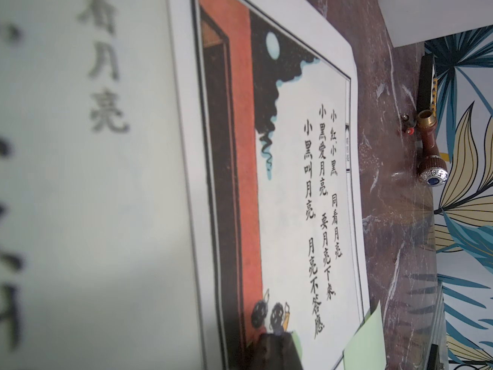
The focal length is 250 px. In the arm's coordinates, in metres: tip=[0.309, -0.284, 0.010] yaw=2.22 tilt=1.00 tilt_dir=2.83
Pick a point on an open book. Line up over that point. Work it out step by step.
Open book: pixel (303, 208)
Spot straight below the gripper: (264, 338)
Offset right in the picture ≈ 0.031 m
Offset up in the picture ≈ 0.047 m
Picture right, in the arm's axes = (cos(yaw), sin(yaw)) = (cos(2.22), sin(2.22)) = (-0.605, 0.797)
Picture up, in the arm's axes = (-sin(yaw), cos(yaw)) = (-0.797, -0.605)
Move = offset right * picture right + offset up * picture up = 0.031 * (-0.605, 0.797) + 0.047 * (-0.797, -0.605) = (-0.056, -0.004) m
Goal = tip + move = (0.309, -0.284) + (-0.056, -0.004) = (0.253, -0.288) m
Distance to move = sqrt((-0.056)^2 + (-0.004)^2) = 0.056 m
Lined up to begin with (within 0.02 m)? 0.056 >= 0.02, so no
